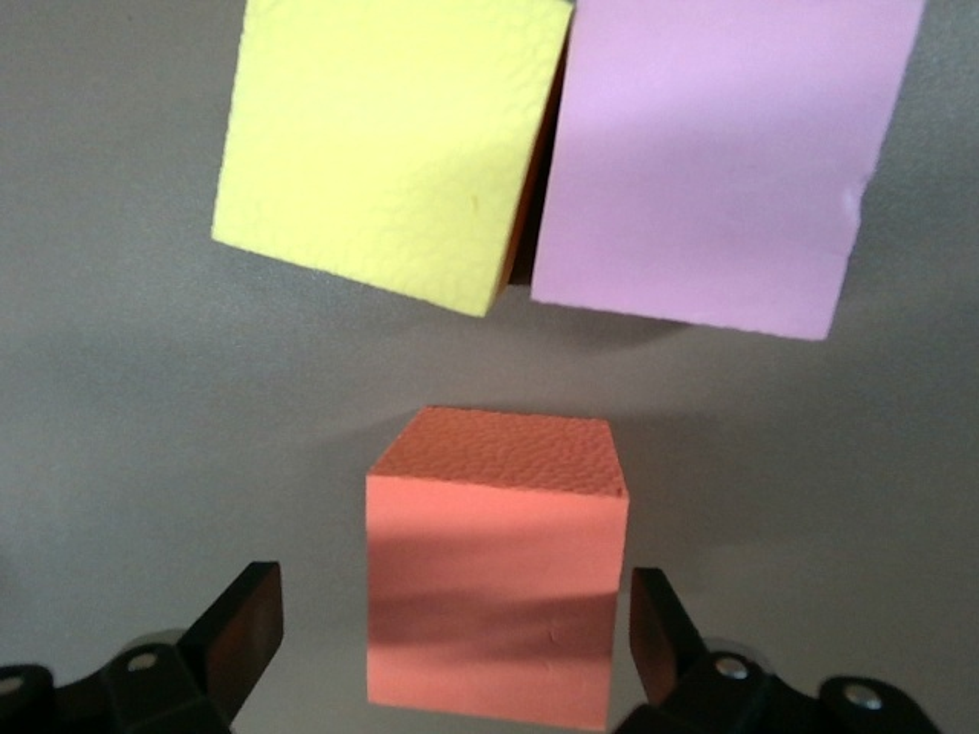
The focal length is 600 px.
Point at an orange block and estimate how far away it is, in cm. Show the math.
Position in the image: (497, 508)
Edges: (369, 552), (619, 577)
Apparent size = √((619 − 369)² + (577 − 552)²) = 251 px
True size ≈ 5.7 cm
Depth = focal length × true size ÷ apparent size = 600 × 5.7 ÷ 251 = 13.6 cm
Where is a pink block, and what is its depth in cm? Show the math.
Position in the image: (722, 123)
Edges: (558, 124), (873, 172)
Apparent size = √((873 − 558)² + (172 − 124)²) = 319 px
True size ≈ 5.9 cm
Depth = focal length × true size ÷ apparent size = 600 × 5.9 ÷ 319 = 11.1 cm
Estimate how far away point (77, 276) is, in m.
0.195
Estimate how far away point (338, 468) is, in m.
0.201
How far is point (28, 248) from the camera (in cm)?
19.4
